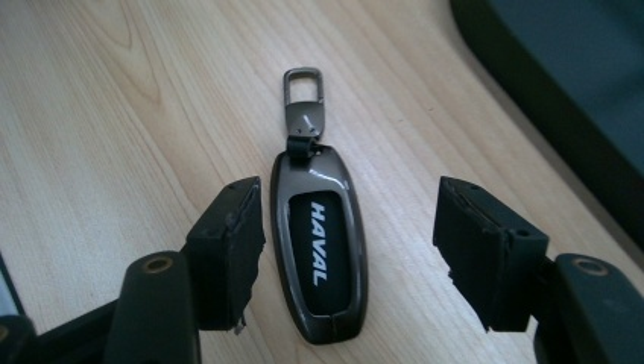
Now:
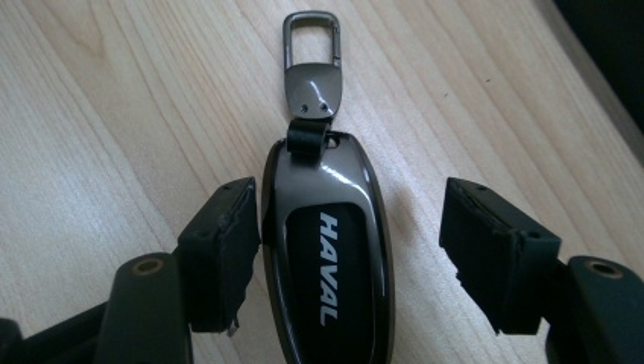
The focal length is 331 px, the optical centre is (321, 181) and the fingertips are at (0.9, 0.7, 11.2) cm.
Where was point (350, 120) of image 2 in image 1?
[331, 140]
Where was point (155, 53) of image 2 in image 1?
[195, 100]
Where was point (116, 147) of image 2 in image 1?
[166, 163]
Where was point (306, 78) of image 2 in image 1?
[299, 111]
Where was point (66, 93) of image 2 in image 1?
[133, 128]
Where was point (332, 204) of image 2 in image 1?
[319, 192]
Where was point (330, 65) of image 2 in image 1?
[316, 103]
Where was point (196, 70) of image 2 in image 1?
[223, 110]
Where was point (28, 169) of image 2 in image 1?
[104, 180]
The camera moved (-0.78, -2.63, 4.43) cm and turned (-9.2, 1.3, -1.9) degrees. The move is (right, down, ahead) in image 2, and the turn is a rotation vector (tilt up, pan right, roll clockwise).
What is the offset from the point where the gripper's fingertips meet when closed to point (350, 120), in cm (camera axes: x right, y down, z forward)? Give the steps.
Match in image 1: (331, 140)
Lens distortion: small
Corrected for the turn = (331, 140) rotated by (9.2, -1.3, 1.9) degrees = (326, 85)
Disparity in y = 85 - 120 = -35 px
Pixels from centre = 85 - 181 = -96 px
Depth = (focal length × move down - pixels from centre × move ahead) / disparity = (331 × (-2.63) - (-96) × 4.43) / (-35) = (-870.53 - (-425.28)) / (-35) = -445.25 / (-35) = 12.7 cm
Right of the camera = (x - centre x) × depth / focal length = (350 - 321) × 12.7 / 331 = 1.1 cm
Down from the camera = (y - centre y) × depth / focal length = (120 - 181) × 12.7 / 331 = -2.3 cm
From the fingertips = (right, down, depth) - fingertips = (1.1, -2.3, 12.7) - (0.9, 0.7, 11.2) = (0.2, -3.0, 1.5) cm
Would closing now pinch that exact spot? no
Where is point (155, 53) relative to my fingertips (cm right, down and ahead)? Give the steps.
Match in image 1: (195, 100)
Lens distortion: small
Corrected for the turn = (195, 100) rotated by (9.2, -1.3, 1.9) degrees = (183, 35)
Disparity in x = 183 - 155 = 28 px
Pixels from centre = 183 - 321 = -138 px
Depth = (focal length × move right - pixels from centre × move ahead) / disparity = (331 × (-0.78) - (-138) × 4.43) / 28 = (-258.18 - (-611.34)) / 28 = 353.16 / 28 = 12.6 cm
Right of the camera = (x - centre x) × depth / focal length = (155 - 321) × 12.6 / 331 = -6.3 cm
Down from the camera = (y - centre y) × depth / focal length = (53 - 181) × 12.6 / 331 = -4.9 cm
From the fingertips = (right, down, depth) - fingertips = (-6.3, -4.9, 12.6) - (0.9, 0.7, 11.2) = (-7.2, -5.6, 1.4) cm
Would closing now pinch that exact spot? no
